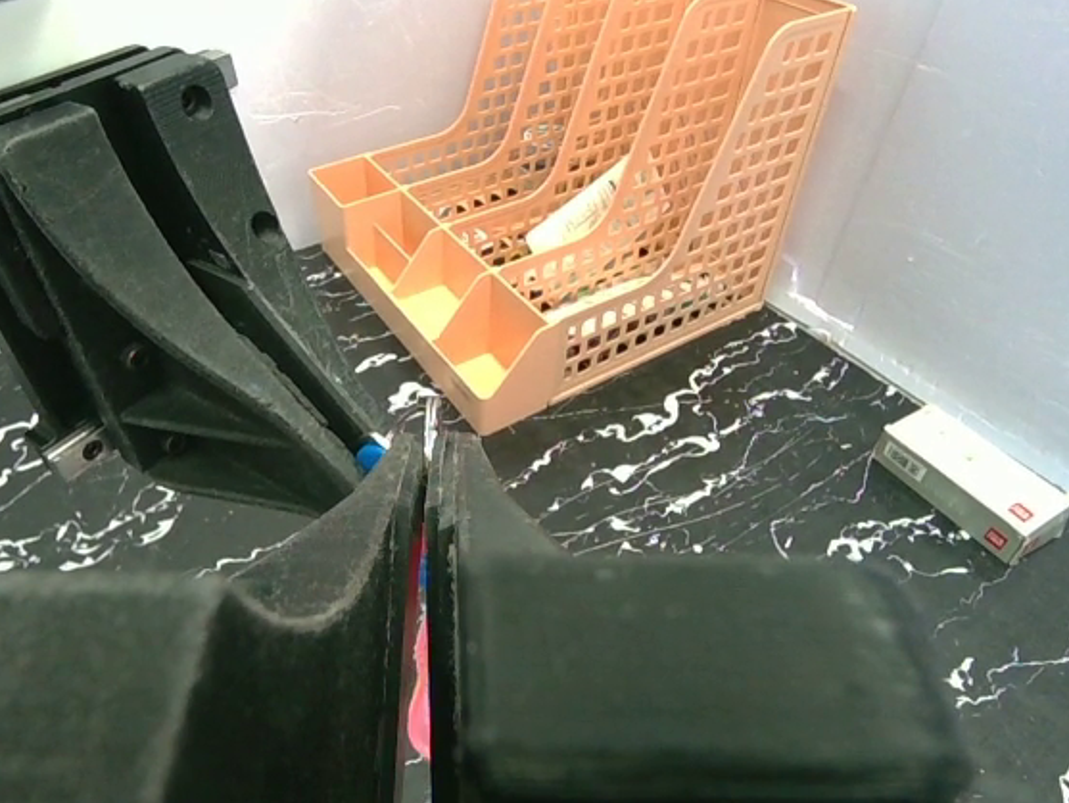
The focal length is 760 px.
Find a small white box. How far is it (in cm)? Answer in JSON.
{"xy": [1004, 506], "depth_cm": 50.3}
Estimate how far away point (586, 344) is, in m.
0.605
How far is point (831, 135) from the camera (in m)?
0.641
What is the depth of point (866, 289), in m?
0.664
